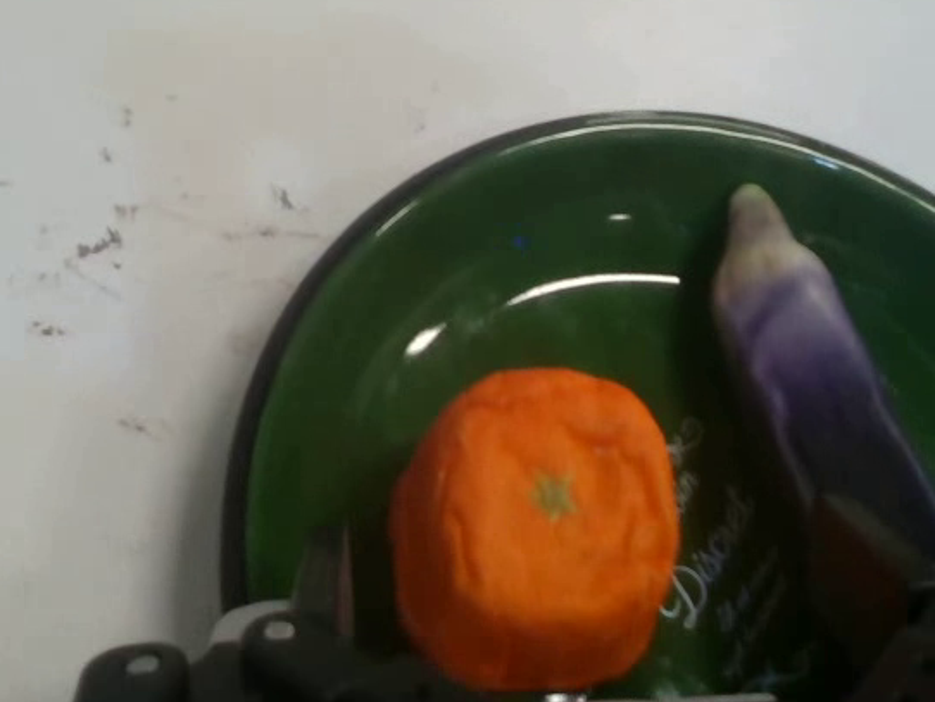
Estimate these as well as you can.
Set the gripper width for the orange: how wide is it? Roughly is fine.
2 inches.
